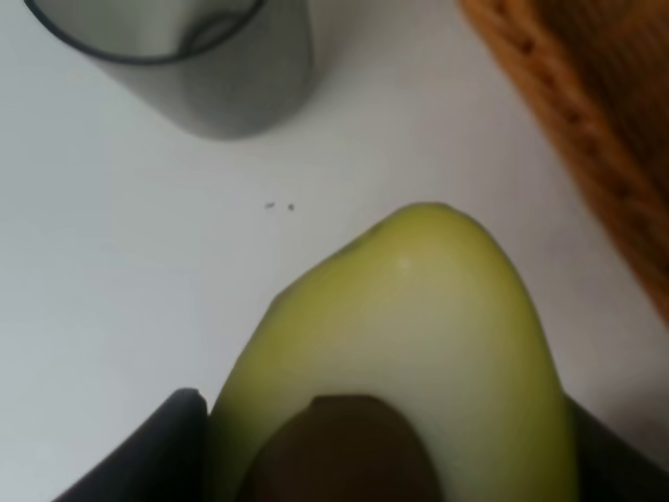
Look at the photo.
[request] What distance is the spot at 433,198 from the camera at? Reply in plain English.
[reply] Looks like 256 millimeters.
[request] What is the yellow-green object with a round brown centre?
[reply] It is a halved avocado, or a model of one, with its pit showing.
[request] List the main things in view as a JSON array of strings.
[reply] ["halved avocado", "grey transparent cup", "brown woven basket", "white table surface", "black gripper fingers"]
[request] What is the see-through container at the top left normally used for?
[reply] Holding drinks
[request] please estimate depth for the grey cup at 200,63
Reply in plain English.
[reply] It's 167 millimeters away.
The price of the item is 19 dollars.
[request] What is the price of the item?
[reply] 19 dollars
